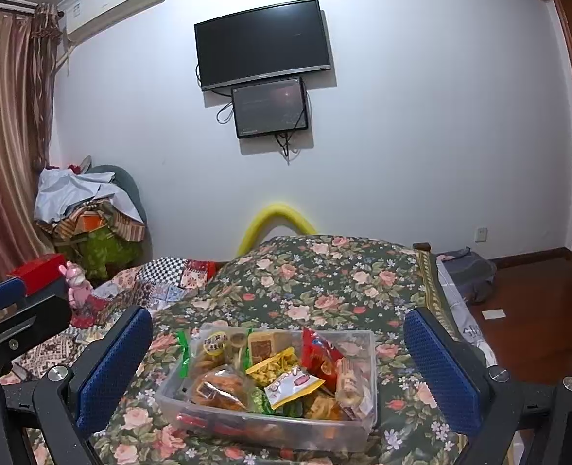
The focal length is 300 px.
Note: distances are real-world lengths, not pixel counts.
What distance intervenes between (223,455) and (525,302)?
1.708 m

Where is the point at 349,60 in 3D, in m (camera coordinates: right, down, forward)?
(0.344, -0.914, 1.392)

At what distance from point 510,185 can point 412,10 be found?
3.902ft

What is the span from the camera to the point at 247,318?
2.060ft

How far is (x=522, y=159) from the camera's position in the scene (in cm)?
139.5

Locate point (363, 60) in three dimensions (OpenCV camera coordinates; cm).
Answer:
(42.2, -91.5, 138.1)

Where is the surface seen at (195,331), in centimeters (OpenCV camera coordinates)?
(-17.1, 18.8, 53.2)

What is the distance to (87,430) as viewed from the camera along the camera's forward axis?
57mm

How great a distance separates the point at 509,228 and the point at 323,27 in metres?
1.640

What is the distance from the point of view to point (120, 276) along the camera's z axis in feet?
4.052

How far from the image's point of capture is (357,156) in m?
1.560

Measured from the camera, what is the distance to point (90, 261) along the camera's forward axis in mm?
1434

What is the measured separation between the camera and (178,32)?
1.439 meters

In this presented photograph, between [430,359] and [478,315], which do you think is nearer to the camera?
[430,359]

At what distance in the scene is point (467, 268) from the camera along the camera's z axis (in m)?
1.364

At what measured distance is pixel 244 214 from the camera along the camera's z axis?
5.746 ft

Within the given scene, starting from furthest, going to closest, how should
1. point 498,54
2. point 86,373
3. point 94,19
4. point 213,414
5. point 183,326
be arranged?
point 94,19
point 498,54
point 183,326
point 213,414
point 86,373

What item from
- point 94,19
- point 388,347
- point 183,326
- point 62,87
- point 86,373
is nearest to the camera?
point 86,373

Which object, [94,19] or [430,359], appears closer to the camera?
[430,359]

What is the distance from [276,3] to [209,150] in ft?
3.158

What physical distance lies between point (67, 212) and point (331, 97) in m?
1.594

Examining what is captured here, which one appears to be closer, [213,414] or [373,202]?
[213,414]

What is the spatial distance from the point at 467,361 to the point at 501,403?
0.021 m
